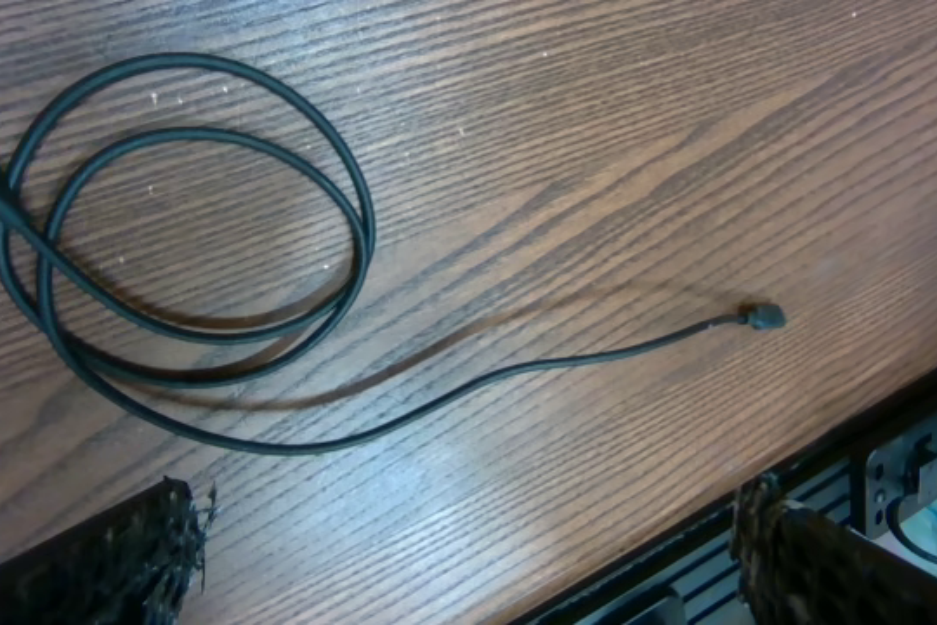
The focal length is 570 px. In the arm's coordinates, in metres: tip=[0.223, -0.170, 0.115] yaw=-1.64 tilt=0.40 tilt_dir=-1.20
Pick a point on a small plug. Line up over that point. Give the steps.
Small plug: at (760, 315)
Going straight down, the gripper lands at: (351, 313)
Error right in the image ≈ 0.200 m
Error up in the image ≈ -0.019 m
Image right, in the arm's axes = (cos(yaw), sin(yaw)) = (cos(-1.64), sin(-1.64)) = (-0.069, -0.998)
Image up, in the arm's axes = (-sin(yaw), cos(yaw)) = (0.998, -0.069)
Move = error right × image right + error up × image up = 0.200 × (-0.069, -0.998) + (-0.019) × (0.998, -0.069) = (-0.033, -0.198) m
Target = tip + move = (0.223, -0.170) + (-0.033, -0.198) = (0.190, -0.368) m
Length of the move = √((-0.033)² + (-0.198)²) = 0.201 m
Lined up already (within 0.02 m)? 0.201 ≥ 0.02, so no
